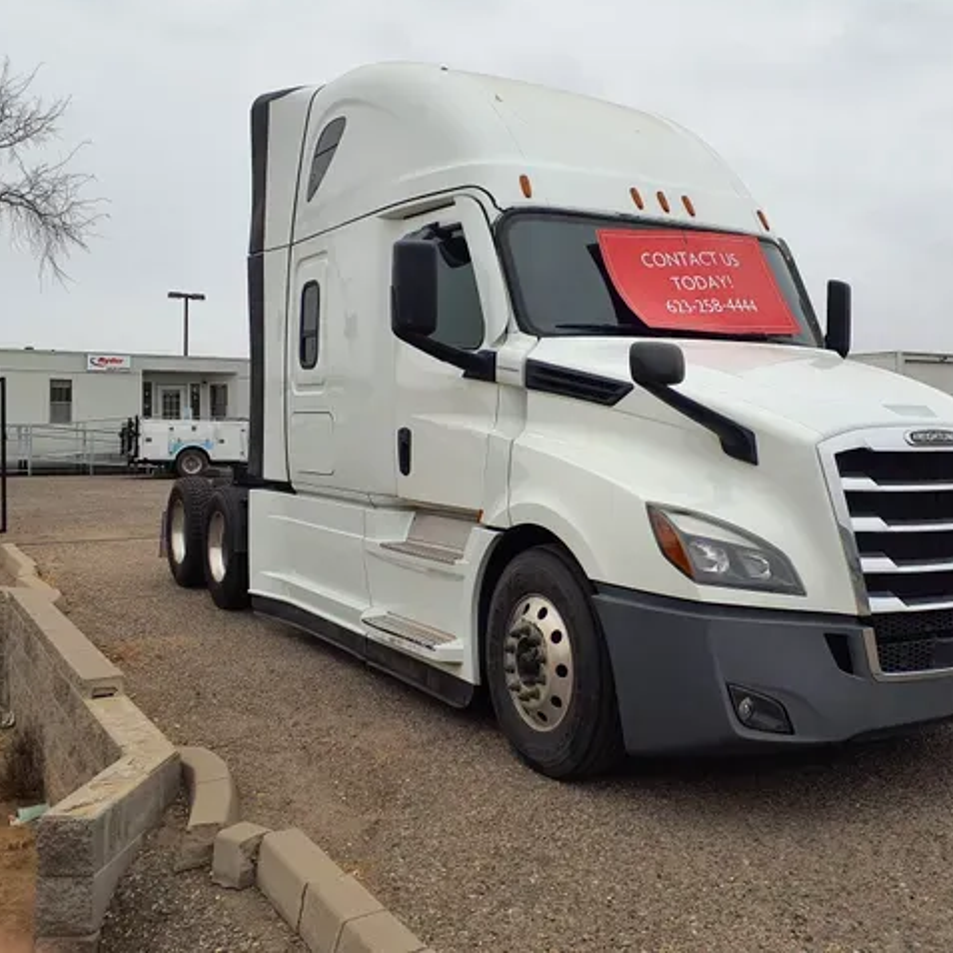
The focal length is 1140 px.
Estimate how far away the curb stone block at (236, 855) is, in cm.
379.7
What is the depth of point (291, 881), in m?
3.60
